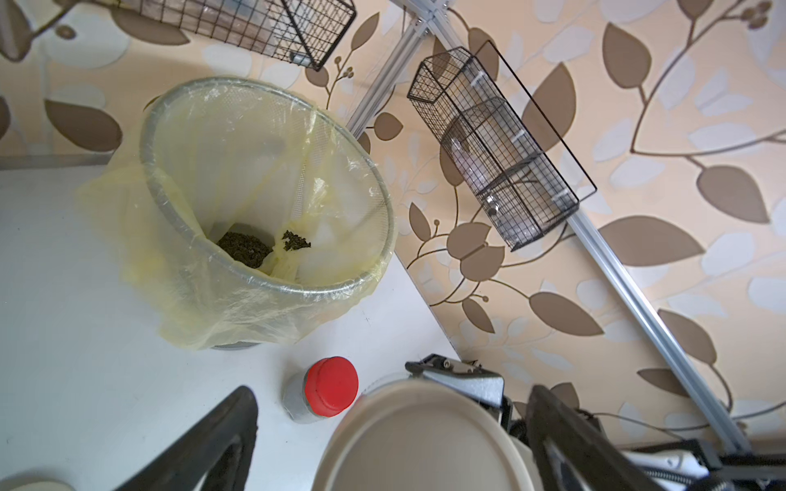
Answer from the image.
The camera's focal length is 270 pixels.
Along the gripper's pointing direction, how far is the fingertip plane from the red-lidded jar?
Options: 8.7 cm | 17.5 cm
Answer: 17.5 cm
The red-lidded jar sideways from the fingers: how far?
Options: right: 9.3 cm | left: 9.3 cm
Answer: left: 9.3 cm
